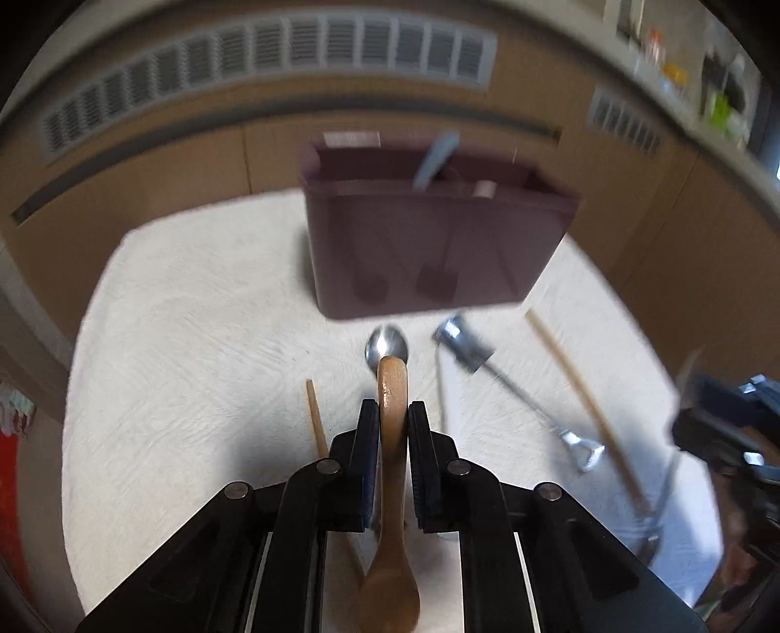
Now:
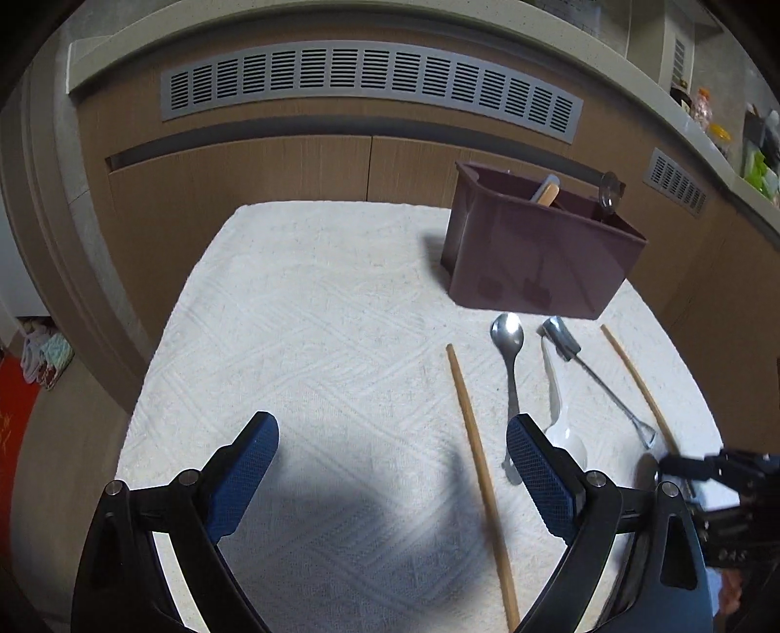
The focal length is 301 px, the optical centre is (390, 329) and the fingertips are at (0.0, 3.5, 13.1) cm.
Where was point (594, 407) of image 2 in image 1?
[507, 432]
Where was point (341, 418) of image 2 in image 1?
[199, 484]
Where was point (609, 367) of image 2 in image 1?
[534, 369]
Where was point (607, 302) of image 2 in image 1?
[536, 276]
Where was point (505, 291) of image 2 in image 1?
[392, 288]
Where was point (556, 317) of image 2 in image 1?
[457, 315]
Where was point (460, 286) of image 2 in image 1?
[327, 297]
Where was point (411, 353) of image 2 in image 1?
[267, 397]
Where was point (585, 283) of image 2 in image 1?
[506, 254]
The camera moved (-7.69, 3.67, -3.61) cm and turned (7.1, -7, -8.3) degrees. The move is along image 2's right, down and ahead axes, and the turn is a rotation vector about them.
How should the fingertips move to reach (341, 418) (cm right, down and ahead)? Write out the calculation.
Match in image 1: (199, 484)
Lens distortion: too large to triangulate
Estimated depth ≈ 16.9 cm
Right of the camera ≈ -2.9 cm
Down from the camera ≈ 5.3 cm
Offset = (right, down, depth) − fingertips = (-2.9, 5.3, 16.9) − (0.0, 3.5, 13.1) = (-2.9, 1.8, 3.8) cm
Would closing now pinch that exact spot? no
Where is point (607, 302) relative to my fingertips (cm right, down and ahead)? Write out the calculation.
Match in image 1: (536, 276)
Lens distortion: too large to triangulate
Estimated depth ≈ 24.9 cm
Right of the camera ≈ 22.2 cm
Down from the camera ≈ -2.7 cm
Offset = (right, down, depth) − fingertips = (22.2, -2.7, 24.9) − (0.0, 3.5, 13.1) = (22.2, -6.2, 11.8) cm
Would closing now pinch that exact spot? no
